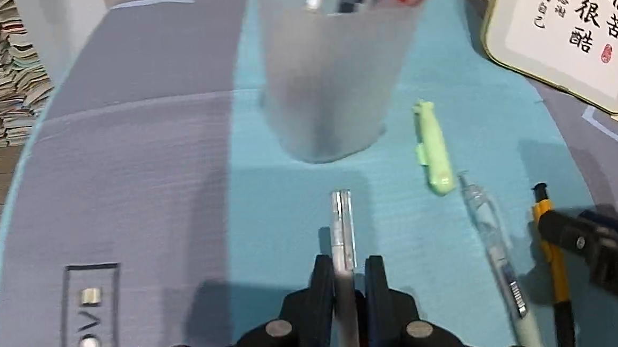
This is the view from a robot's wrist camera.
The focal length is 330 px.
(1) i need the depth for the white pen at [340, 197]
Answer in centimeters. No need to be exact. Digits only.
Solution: 14
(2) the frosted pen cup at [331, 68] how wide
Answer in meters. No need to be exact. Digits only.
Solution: 0.06
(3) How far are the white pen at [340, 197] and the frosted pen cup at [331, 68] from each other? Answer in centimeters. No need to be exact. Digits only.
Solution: 6
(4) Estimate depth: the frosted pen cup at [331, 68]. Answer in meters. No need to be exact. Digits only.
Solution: 0.13
